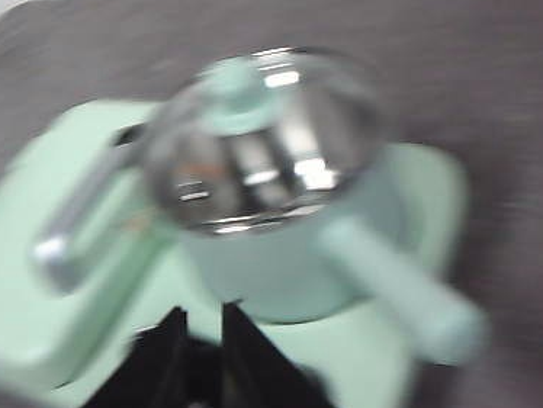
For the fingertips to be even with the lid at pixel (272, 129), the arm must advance 25 centimeters.
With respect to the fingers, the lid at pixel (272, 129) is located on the right.
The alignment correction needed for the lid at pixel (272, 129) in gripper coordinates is 4 centimeters right and 4 centimeters down.
